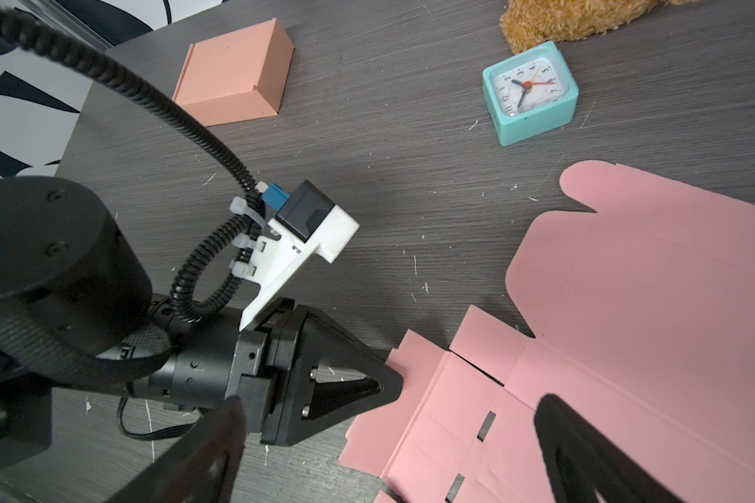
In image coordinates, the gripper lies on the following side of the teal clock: left.
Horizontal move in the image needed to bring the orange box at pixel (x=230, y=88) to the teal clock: right.
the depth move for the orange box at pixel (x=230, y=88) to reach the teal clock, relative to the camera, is closer
